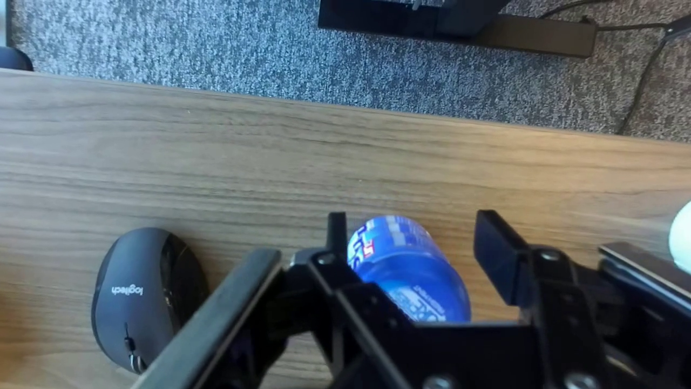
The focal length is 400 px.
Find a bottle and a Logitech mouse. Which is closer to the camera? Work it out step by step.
Bottle: at (397, 260), depth ≈ 16.6 cm
Logitech mouse: at (152, 287), depth ≈ 23.9 cm
Comparison: 16.6 < 23.9
Answer: bottle
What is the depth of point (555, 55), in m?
0.876
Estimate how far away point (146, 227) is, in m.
0.257
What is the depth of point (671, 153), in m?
0.244
